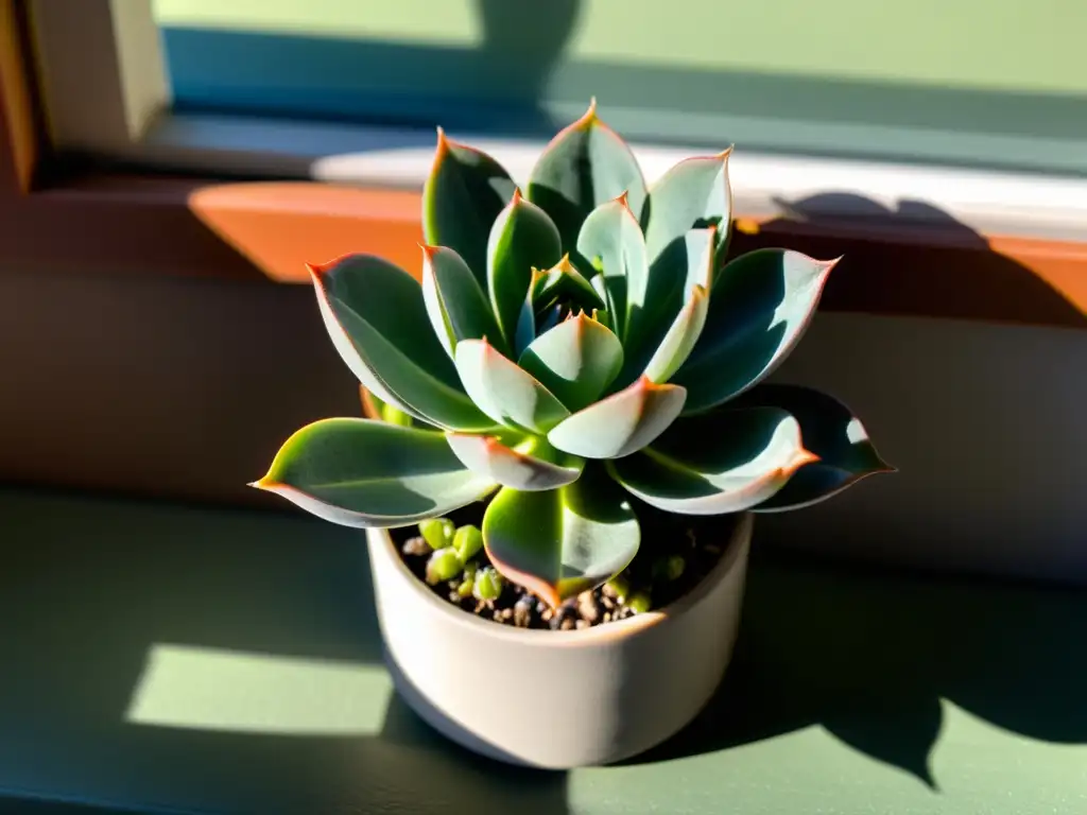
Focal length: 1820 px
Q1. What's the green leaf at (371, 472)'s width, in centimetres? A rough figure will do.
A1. The green leaf at (371, 472): about 2 cm.

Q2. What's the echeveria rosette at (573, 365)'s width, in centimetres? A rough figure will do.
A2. The echeveria rosette at (573, 365): about 12 cm.

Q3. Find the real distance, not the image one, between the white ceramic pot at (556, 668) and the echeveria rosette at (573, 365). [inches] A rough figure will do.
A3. Just about 3 in.

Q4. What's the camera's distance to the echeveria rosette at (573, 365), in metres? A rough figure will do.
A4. Roughly 0.39 m from the viewpoint.

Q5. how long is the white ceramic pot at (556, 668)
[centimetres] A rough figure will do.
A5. I'd guess 8 cm.

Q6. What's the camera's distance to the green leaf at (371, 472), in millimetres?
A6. 411 mm or so.

